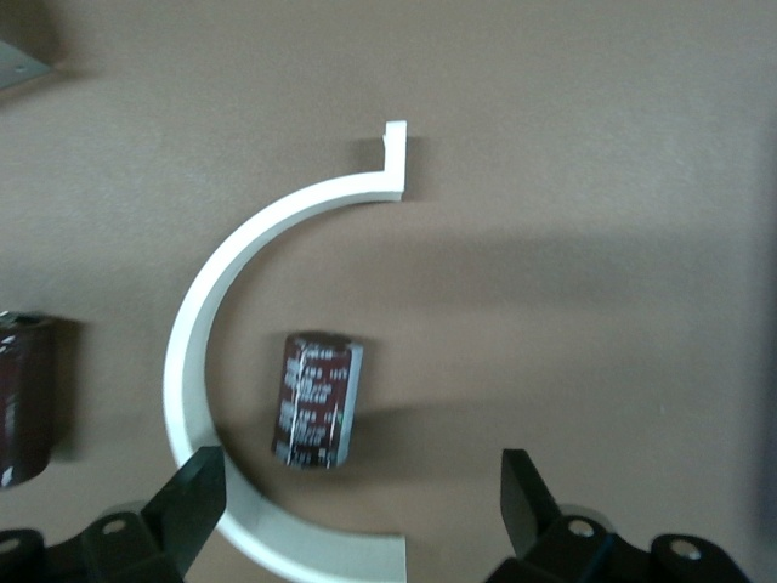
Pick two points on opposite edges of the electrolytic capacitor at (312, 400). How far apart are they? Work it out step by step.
Real span ≈ 2.9 cm
Edge pixels: (278, 396), (355, 406)
Span in pixels = √((355 − 278)² + (406 − 396)²) = 78 px
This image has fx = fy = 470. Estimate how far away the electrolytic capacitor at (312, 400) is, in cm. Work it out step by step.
Depth = focal length × real span ÷ span in pixels = 470 × 2.9 ÷ 78 = 17.5 cm
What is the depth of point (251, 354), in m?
0.196
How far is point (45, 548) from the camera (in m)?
0.103
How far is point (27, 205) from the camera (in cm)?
18.3
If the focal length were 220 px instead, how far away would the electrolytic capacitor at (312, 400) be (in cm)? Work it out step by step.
Depth = focal length × real span ÷ span in pixels = 220 × 2.9 ÷ 78 = 8.2 cm
